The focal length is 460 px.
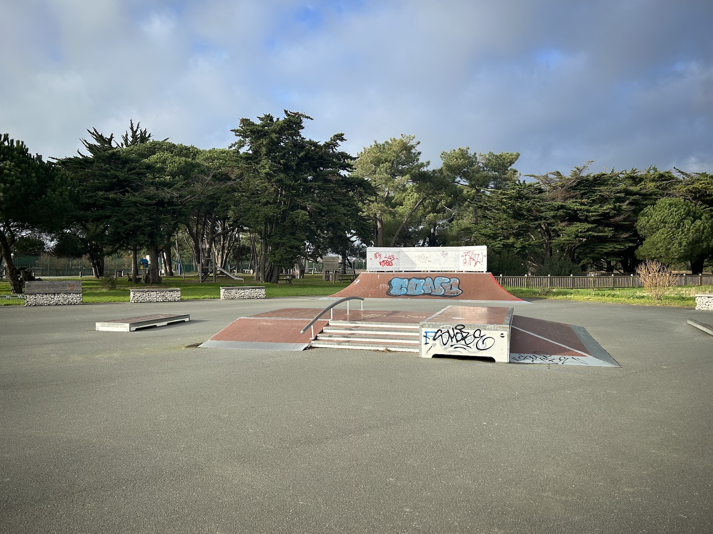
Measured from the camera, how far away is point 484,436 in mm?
4968

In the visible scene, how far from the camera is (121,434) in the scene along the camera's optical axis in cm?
505

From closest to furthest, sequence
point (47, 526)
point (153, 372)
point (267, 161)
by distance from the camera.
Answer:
point (47, 526)
point (153, 372)
point (267, 161)

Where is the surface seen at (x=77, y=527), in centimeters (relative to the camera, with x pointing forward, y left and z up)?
(321, 195, -183)

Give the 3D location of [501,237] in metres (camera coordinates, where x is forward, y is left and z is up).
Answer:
(39.75, -12.60, 2.56)

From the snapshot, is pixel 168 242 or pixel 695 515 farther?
pixel 168 242

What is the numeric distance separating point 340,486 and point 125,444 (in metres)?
2.45

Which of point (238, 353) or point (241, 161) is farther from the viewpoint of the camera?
point (241, 161)

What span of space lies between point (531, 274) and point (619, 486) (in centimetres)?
3709

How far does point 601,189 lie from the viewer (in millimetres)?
39656

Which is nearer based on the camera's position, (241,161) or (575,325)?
(575,325)

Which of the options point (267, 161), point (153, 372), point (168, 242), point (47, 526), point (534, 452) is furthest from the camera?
point (168, 242)

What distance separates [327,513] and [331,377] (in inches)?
169

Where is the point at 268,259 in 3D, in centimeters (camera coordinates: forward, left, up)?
(3972, 766, 62)

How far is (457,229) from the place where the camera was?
49.4m

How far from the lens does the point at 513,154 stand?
56.9 metres

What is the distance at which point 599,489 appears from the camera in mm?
3775

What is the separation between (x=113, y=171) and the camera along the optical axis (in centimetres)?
3410

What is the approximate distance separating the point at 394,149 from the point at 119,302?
36791mm

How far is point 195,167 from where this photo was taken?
41067 millimetres

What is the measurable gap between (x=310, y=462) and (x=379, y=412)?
1667 mm

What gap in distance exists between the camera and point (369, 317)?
12.1m

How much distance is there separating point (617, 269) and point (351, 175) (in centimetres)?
3659
